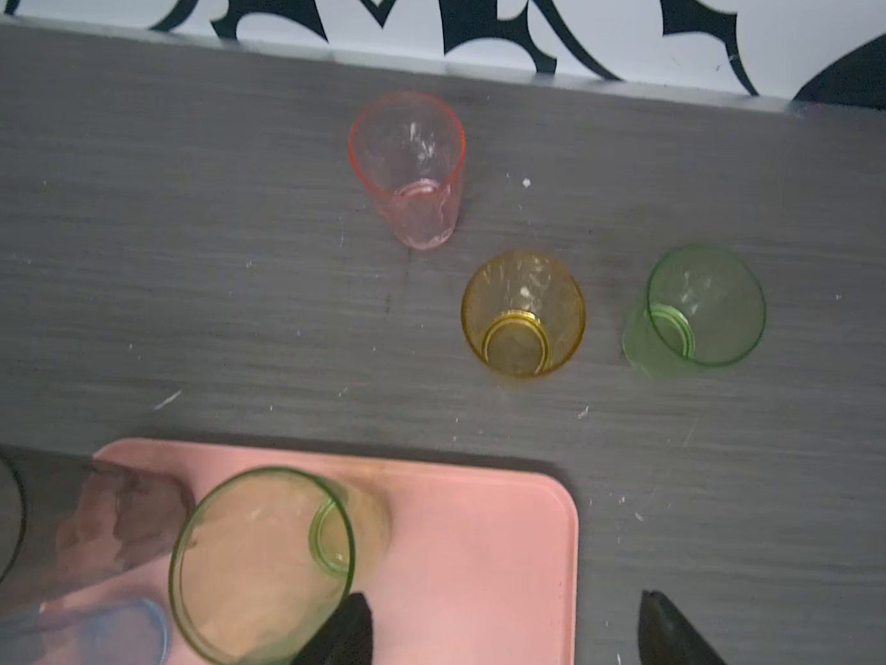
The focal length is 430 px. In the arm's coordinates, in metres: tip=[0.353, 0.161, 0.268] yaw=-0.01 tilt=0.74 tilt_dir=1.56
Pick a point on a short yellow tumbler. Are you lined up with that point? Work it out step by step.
Short yellow tumbler: pixel (524, 315)
Where the gripper would land if it went straight down: (504, 526)
Error right in the image ≈ 0.018 m
Error up in the image ≈ 0.165 m
Image right, in the arm's axes = (cos(yaw), sin(yaw)) = (cos(-0.01), sin(-0.01)) = (1.000, -0.010)
Image up, in the arm's axes = (-sin(yaw), cos(yaw)) = (0.010, 1.000)
Move = error right × image right + error up × image up = 0.018 × (1.000, -0.010) + 0.165 × (0.010, 1.000) = (0.020, 0.165) m
New position = tip + move = (0.353, 0.161) + (0.020, 0.165) = (0.373, 0.326) m
Length of the move = √(0.020² + 0.165²) = 0.166 m
Lined up (within 0.02 m)? 0.166 ≥ 0.02, so no
